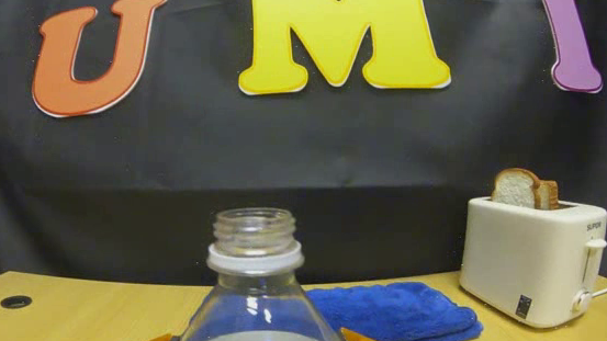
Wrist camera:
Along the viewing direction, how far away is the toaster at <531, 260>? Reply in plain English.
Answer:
0.325 m, roughly.
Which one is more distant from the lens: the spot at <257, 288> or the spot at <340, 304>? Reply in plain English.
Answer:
The spot at <340, 304>, it's more distant.
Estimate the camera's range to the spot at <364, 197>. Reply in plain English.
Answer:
0.506 m from the camera.
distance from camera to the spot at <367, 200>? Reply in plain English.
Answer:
It's about 0.506 m away.
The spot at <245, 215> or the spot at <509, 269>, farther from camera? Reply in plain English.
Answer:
The spot at <509, 269> is more distant.
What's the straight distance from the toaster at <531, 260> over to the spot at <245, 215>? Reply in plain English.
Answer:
~0.367 m
